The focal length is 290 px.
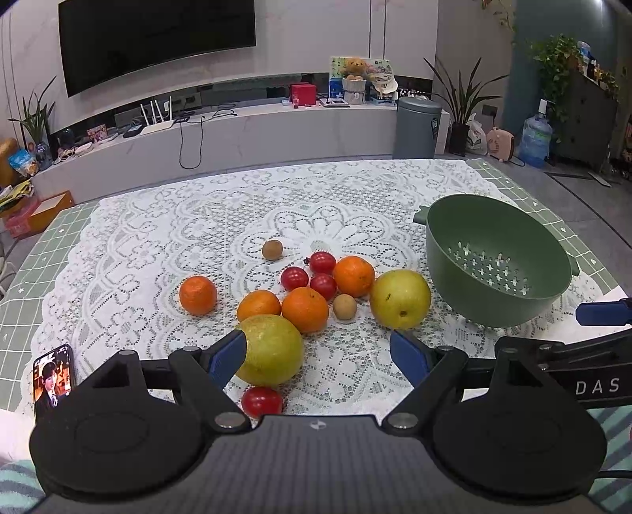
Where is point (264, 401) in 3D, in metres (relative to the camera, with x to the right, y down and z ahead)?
(-0.044, 0.113, 0.222)

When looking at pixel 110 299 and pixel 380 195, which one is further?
pixel 380 195

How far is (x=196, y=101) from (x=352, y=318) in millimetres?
1740

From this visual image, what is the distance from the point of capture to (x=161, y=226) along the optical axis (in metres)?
0.45

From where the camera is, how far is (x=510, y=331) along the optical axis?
0.29 metres

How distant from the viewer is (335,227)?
0.44 m

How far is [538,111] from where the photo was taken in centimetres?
167.0

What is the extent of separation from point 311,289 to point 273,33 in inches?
67.29

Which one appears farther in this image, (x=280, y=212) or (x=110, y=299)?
(x=280, y=212)

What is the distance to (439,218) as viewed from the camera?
0.35 metres

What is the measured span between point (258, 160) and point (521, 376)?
5.522 feet

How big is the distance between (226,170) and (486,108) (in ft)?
6.77

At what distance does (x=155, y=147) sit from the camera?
54.03 inches

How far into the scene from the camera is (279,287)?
351 millimetres

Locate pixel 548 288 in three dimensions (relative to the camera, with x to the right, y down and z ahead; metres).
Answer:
(0.291, 0.030, 0.286)

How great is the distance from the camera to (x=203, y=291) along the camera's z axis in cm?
30.3

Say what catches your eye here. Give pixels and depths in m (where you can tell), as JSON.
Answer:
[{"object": "counter", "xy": [24, 276]}, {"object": "lace cloth", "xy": [158, 237]}, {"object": "lone orange", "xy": [198, 295], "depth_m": 0.299}, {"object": "phone", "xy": [53, 378]}]

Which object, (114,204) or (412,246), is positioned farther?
(114,204)
